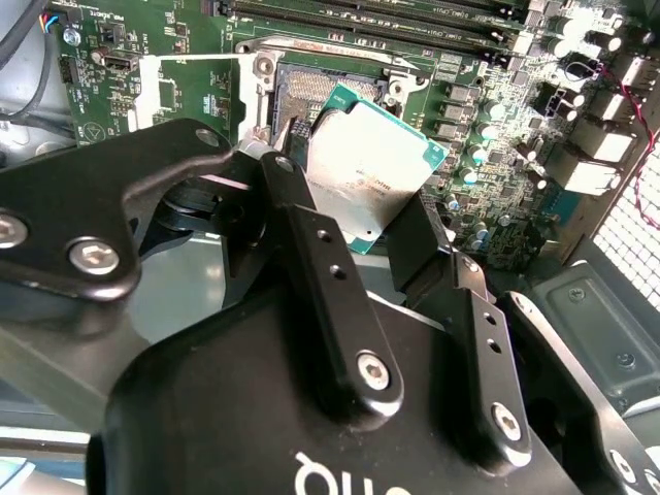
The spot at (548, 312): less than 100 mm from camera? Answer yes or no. No
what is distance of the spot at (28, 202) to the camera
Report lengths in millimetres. 64 mm
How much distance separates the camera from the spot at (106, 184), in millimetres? 76 mm
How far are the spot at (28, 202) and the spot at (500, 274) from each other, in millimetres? 293 mm
